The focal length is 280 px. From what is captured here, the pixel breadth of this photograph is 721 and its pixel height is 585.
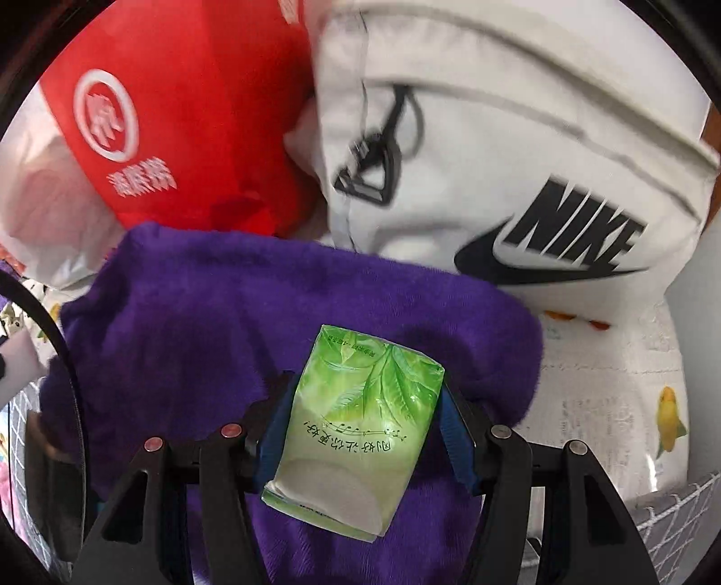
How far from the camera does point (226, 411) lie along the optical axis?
0.480 feet

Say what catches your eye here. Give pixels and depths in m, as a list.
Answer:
- green leaf-print tissue pack [361,428]: 0.093 m
- white Nike bag [518,157]: 0.100 m
- purple towel [203,333]: 0.174 m

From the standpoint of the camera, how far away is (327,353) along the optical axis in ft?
0.352

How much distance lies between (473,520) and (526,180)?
0.158 m

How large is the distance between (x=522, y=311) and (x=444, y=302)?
1.88 inches

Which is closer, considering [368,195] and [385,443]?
[385,443]

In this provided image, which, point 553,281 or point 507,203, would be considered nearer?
point 507,203

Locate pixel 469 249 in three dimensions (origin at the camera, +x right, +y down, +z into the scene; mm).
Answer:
(55, -30, 138)

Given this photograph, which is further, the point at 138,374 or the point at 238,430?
the point at 138,374

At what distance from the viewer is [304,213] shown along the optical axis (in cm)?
20.9

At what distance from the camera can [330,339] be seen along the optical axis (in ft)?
0.362

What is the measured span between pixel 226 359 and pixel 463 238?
161mm

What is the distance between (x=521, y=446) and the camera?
0.218 ft

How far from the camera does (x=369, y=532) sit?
76mm

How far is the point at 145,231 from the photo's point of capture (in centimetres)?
18.8

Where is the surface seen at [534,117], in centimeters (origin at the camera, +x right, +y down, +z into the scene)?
(7.8, -8.7, 8.8)

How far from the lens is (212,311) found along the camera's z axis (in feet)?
0.596

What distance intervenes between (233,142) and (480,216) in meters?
0.139
